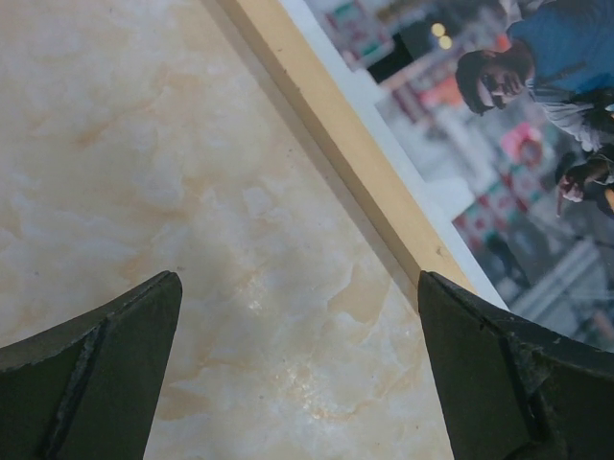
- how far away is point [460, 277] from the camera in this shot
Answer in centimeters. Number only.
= 24.9
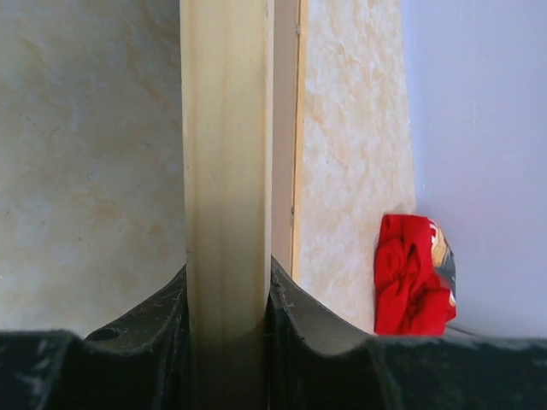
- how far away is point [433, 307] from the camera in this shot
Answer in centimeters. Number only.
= 63.1
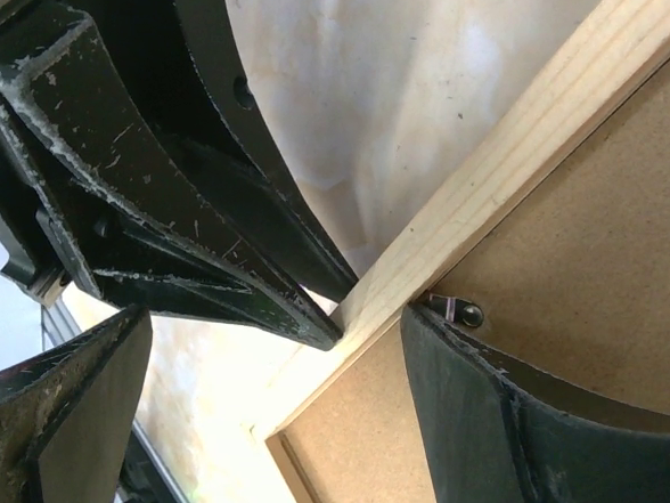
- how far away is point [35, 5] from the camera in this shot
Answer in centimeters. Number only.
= 8.7
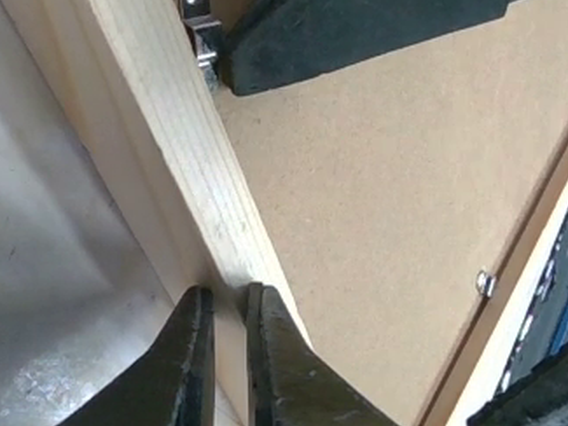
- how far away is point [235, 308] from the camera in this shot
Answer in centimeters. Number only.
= 14.6
